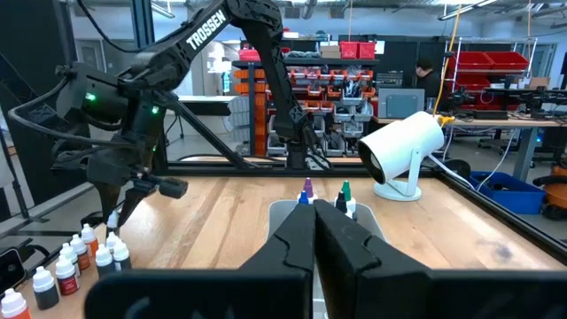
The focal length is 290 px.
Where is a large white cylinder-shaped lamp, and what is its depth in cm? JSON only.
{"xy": [394, 149], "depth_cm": 57.5}
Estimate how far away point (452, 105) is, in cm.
233.4
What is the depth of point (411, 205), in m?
0.592
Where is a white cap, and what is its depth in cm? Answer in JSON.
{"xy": [44, 282], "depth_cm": 31.7}
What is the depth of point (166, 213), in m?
0.550
